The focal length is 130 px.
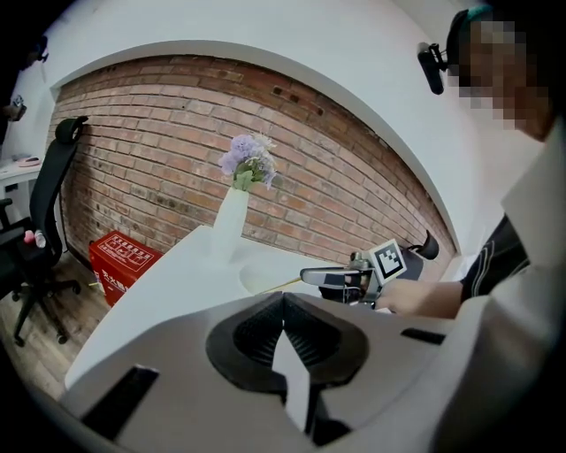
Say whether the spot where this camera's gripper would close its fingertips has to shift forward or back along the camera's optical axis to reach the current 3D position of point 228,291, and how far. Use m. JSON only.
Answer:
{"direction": "forward", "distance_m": 0.176}

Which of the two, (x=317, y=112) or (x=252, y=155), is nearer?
(x=252, y=155)

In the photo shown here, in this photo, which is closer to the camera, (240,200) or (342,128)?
(240,200)

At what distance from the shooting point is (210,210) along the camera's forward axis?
515 mm

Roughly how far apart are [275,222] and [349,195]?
38.2cm

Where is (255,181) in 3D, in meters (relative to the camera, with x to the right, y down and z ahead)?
(-0.066, -0.104, 0.299)

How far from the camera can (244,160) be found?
23.8 centimetres

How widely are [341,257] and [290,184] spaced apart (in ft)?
1.62

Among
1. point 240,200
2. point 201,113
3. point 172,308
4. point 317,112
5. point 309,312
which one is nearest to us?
point 309,312

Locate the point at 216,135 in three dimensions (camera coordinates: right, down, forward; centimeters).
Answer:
(-26.1, -35.3, 42.8)

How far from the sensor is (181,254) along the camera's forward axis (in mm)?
318

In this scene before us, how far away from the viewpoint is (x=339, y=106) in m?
0.46

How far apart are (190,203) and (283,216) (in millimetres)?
402

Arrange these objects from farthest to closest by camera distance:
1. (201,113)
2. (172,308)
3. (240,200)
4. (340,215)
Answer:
(340,215)
(201,113)
(240,200)
(172,308)

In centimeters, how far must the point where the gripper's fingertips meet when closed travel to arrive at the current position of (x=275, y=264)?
38.5

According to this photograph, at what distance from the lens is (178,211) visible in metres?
0.49

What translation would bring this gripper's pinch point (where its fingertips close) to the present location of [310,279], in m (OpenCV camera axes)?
(0.044, 0.047, 0.134)

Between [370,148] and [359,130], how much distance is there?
0.11 meters

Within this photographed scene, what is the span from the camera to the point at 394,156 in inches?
22.56

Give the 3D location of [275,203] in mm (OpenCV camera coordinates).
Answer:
(-34, -95, 555)

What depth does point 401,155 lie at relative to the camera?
1.692 feet

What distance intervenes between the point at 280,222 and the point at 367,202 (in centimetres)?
47.0

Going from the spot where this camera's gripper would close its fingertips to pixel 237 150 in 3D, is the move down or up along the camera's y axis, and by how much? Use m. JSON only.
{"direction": "up", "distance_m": 0.191}

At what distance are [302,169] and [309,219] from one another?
22.5cm

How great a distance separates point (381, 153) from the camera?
0.56m

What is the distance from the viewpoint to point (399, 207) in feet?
2.26
